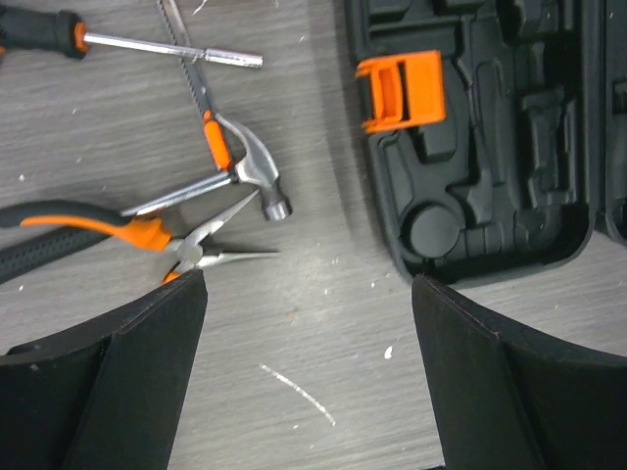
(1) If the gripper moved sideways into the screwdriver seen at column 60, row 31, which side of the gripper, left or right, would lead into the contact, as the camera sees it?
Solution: Left.
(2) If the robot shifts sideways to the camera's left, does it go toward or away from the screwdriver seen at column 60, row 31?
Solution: Toward.
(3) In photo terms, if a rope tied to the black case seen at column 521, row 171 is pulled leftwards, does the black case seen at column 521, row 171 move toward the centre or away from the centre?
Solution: Toward the centre.
